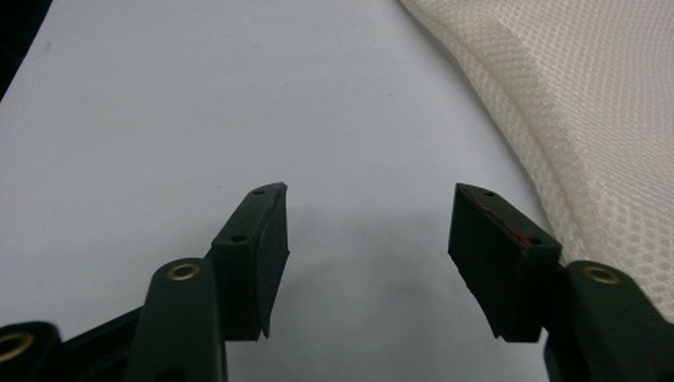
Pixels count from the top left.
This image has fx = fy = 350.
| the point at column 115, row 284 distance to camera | 113 millimeters |
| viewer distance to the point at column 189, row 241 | 123 millimeters |
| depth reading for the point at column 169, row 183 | 137 millimeters |
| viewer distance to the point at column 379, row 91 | 174 millimeters |
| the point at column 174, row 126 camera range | 155 millimeters |
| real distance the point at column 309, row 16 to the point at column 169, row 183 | 140 millimeters |
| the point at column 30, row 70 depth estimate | 174 millimeters |
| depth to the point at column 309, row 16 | 214 millimeters |
